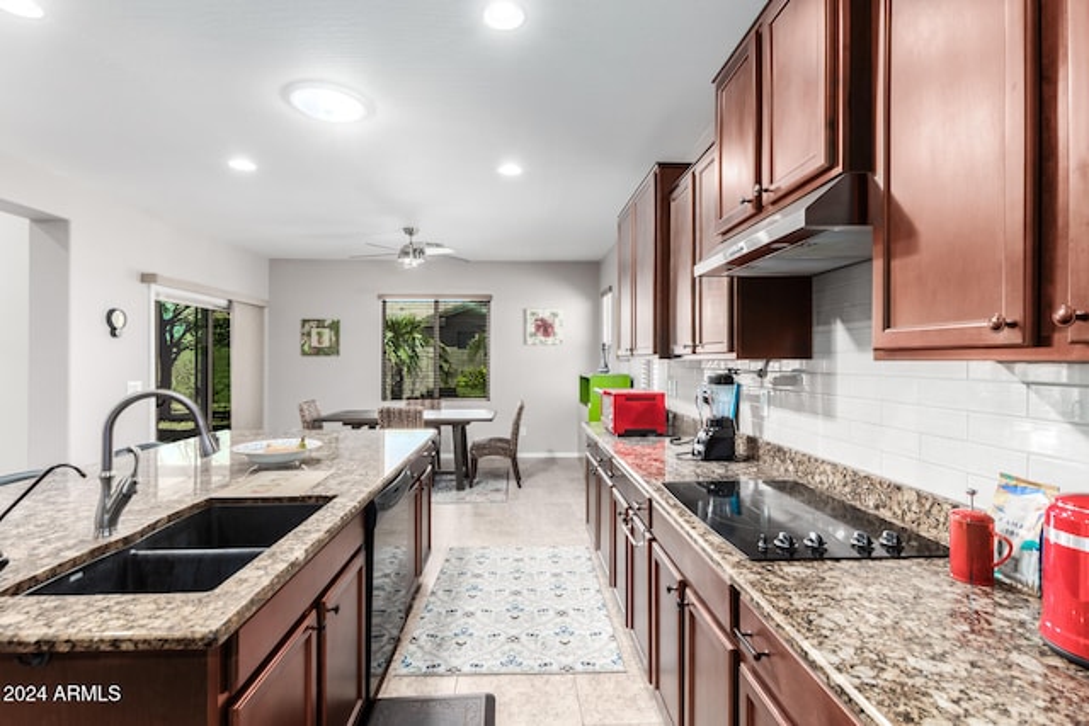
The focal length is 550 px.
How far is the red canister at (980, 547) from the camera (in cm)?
111.4
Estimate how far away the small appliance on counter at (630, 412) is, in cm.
325.2
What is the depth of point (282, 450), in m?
2.309
